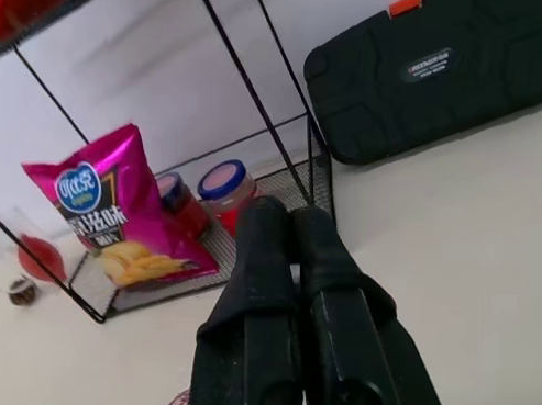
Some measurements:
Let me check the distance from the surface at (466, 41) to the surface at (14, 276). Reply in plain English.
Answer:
About 0.632 meters, straight-line.
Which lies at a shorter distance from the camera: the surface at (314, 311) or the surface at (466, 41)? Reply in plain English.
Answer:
That would be the surface at (314, 311).
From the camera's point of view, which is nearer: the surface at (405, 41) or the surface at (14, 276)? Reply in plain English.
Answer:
The surface at (405, 41) is closer.
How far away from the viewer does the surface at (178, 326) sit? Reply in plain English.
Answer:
It's 0.432 meters away.
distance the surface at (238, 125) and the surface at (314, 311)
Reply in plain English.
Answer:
About 0.528 meters apart.
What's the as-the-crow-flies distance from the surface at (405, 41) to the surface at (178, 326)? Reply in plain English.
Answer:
I get 0.364 meters.
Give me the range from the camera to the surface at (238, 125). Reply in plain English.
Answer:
About 0.578 meters.
